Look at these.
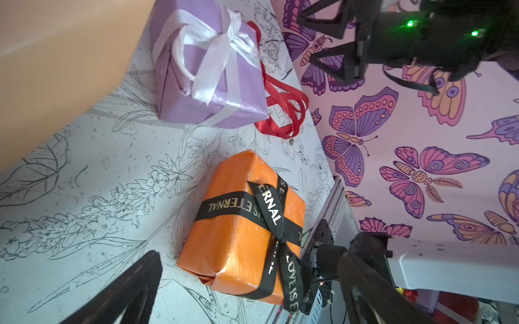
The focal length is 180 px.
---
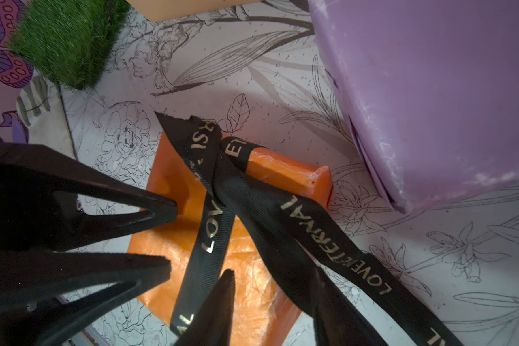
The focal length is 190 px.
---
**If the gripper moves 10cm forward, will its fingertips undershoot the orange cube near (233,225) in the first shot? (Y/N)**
N.

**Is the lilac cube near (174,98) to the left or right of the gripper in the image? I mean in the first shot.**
left

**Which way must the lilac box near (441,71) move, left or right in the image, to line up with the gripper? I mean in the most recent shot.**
left

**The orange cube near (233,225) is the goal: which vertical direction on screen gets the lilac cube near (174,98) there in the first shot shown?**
down

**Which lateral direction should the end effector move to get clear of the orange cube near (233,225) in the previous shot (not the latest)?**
right

